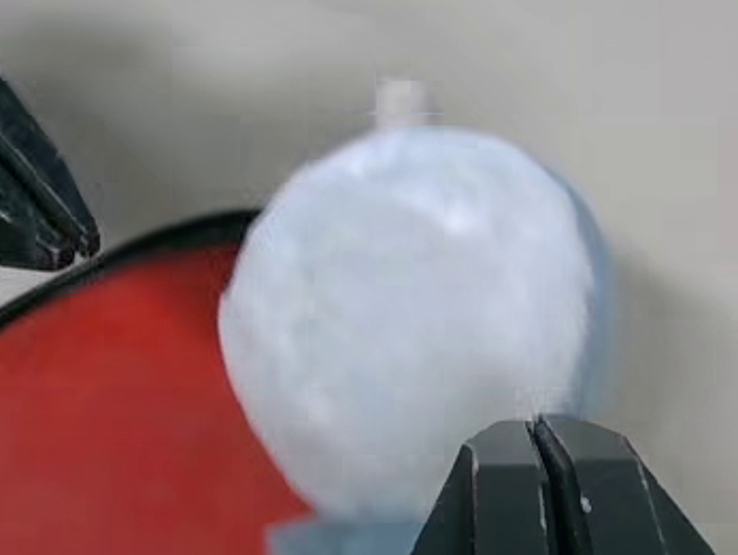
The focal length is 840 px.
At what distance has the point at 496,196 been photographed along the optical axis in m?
0.133

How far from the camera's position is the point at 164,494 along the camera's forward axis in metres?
0.189

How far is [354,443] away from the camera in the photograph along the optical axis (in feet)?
0.397

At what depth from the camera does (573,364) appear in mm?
118

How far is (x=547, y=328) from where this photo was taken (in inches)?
4.62

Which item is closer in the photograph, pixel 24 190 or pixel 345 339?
pixel 345 339

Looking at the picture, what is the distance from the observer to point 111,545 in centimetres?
18.2

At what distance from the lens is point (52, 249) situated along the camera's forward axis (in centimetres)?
16.8

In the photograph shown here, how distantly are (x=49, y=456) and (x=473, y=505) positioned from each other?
0.510 feet

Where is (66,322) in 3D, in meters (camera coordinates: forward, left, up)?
(0.228, 0.079, -0.012)

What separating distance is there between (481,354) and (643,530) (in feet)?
0.169

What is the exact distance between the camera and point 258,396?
0.513 feet

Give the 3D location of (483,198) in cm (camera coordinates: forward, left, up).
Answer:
(13.3, -1.8, 1.2)

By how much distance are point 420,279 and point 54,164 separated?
0.090 m

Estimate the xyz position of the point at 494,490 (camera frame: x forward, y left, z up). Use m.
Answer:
(0.073, -0.011, -0.019)

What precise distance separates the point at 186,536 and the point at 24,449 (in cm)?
5.0

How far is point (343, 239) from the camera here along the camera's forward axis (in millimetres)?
140

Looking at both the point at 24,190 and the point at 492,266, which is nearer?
the point at 492,266
